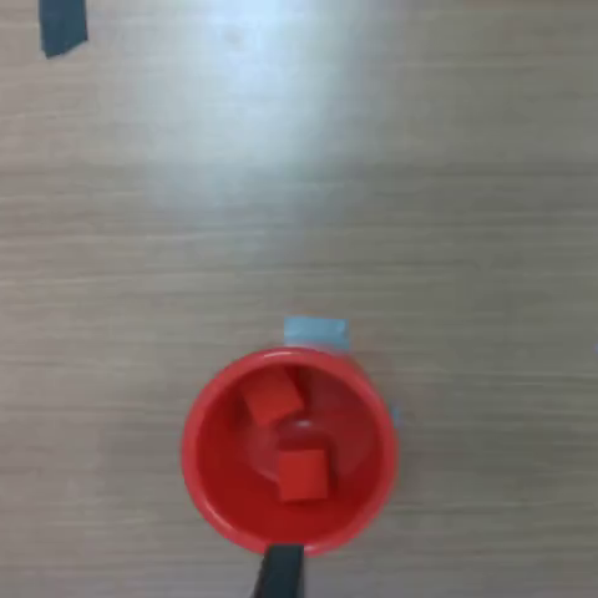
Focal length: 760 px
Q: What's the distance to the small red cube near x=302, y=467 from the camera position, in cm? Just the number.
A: 38.3
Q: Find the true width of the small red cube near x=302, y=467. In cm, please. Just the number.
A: 2.5
